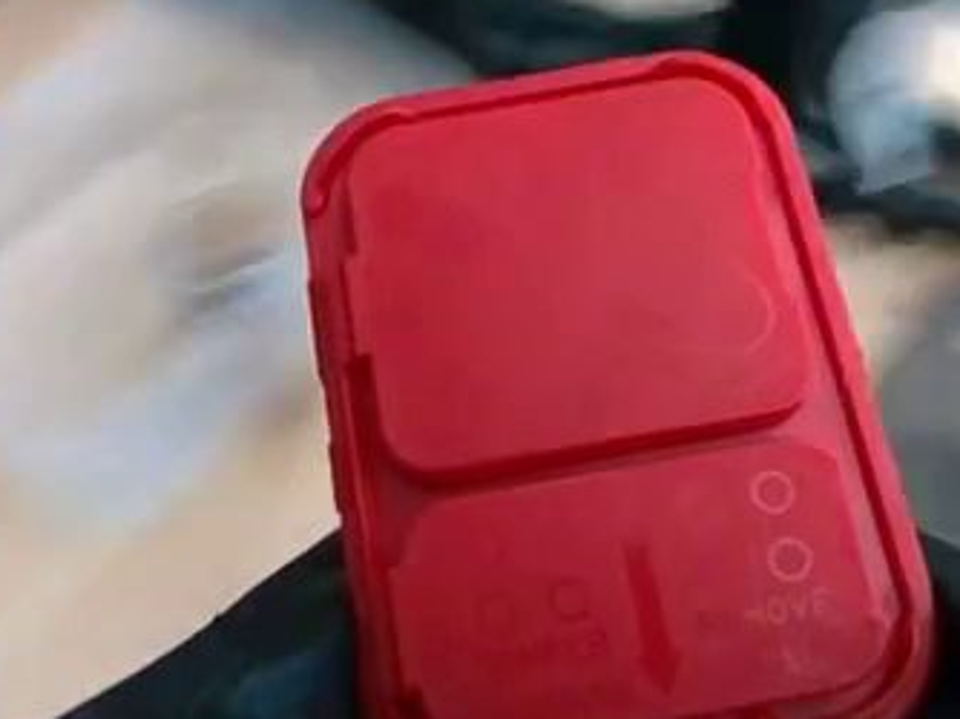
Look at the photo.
Query: Based on the wrist camera, what up or down move of the end effector aligns it with the lid? Roughly is fine.
Result: Target offset 3 cm up.
